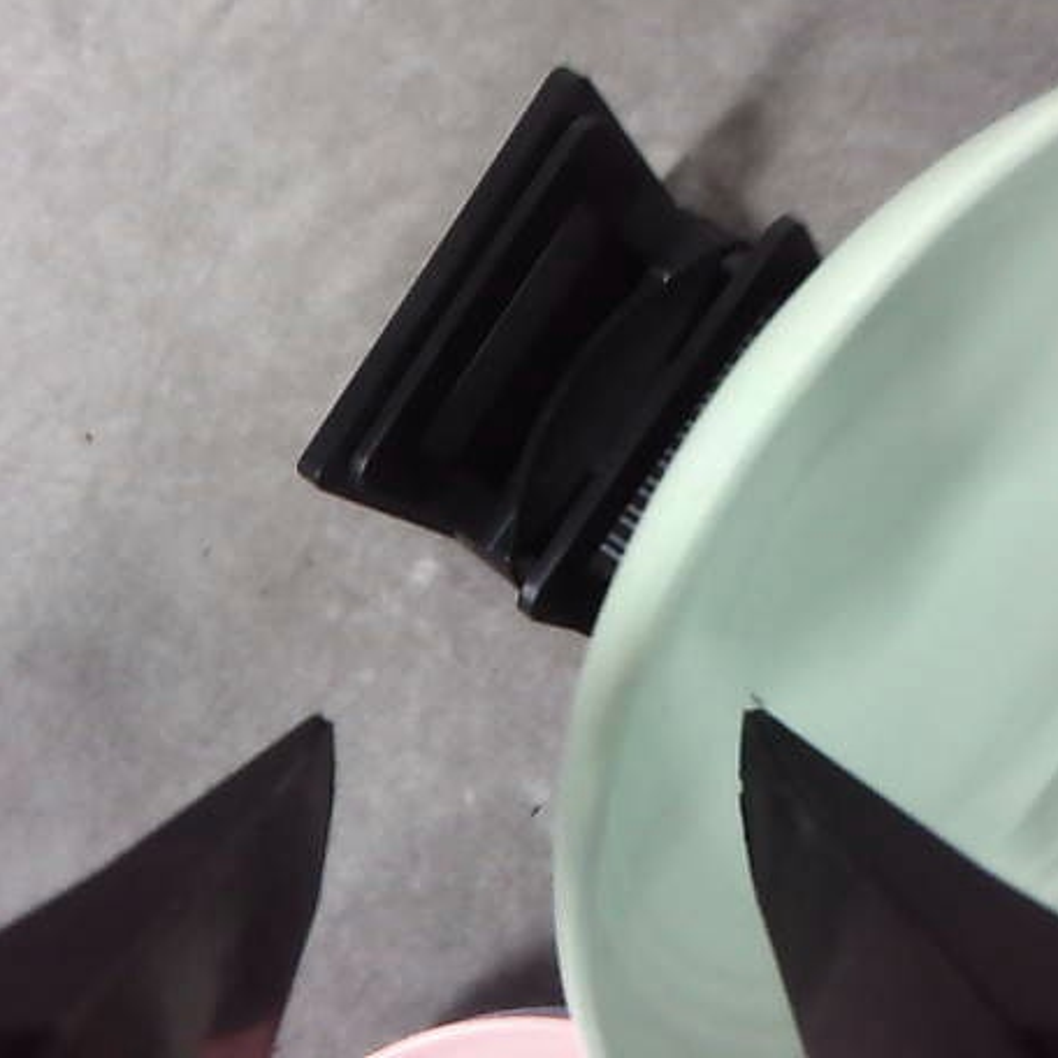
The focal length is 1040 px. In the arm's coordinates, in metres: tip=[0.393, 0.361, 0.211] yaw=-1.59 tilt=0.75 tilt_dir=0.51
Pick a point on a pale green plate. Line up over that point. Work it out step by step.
Pale green plate: at (947, 530)
Where the gripper would land: (566, 751)
Error right in the picture ≈ 0.043 m
Error up in the picture ≈ 0.039 m
Picture right, in the arm's axes = (cos(yaw), sin(yaw)) = (cos(-1.59), sin(-1.59)) = (-0.019, -1.000)
Picture up, in the arm's axes = (-sin(yaw), cos(yaw)) = (1.000, -0.019)
Move = error right × picture right + error up × picture up = 0.043 × (-0.019, -1.000) + 0.039 × (1.000, -0.019) = (0.038, -0.044) m
Target = tip + move = (0.393, 0.361) + (0.038, -0.044) = (0.431, 0.317) m
Distance to move = √(0.038² + (-0.044)²) = 0.058 m
Lined up before the move (within 0.02 m)? 0.058 ≥ 0.02, so no
